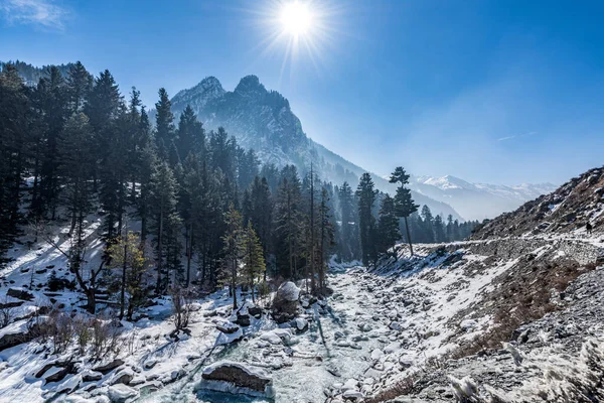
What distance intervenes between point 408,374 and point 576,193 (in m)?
26.7

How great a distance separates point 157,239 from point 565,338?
38.2 metres

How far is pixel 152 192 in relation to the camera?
33625 millimetres

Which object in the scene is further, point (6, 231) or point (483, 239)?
point (483, 239)

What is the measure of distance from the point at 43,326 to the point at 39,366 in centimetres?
307

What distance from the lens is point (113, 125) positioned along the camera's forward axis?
42.8 meters

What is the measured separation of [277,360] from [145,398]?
706cm

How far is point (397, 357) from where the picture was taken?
13602 mm

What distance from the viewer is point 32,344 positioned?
1559cm

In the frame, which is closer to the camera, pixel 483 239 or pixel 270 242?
pixel 483 239

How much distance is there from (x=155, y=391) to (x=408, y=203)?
44.9 metres

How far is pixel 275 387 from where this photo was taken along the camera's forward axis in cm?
1330

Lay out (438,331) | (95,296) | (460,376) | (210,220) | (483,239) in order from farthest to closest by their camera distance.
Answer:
(210,220) → (483,239) → (95,296) → (438,331) → (460,376)

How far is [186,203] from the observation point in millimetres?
45938

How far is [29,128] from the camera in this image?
36.1 metres

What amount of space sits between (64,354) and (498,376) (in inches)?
825

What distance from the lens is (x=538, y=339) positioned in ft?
23.0

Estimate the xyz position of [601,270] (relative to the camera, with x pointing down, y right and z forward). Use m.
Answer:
(2.49, 10.79, 9.57)

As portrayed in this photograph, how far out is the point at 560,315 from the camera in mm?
7836

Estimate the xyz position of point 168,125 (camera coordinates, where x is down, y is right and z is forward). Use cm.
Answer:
(-1957, -3435, 6838)

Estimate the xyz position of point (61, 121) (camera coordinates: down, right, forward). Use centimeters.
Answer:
(-1263, -3789, 4191)

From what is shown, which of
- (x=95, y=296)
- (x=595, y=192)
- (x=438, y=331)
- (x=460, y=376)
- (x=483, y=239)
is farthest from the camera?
(x=483, y=239)

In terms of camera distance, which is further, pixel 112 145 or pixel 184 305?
pixel 112 145
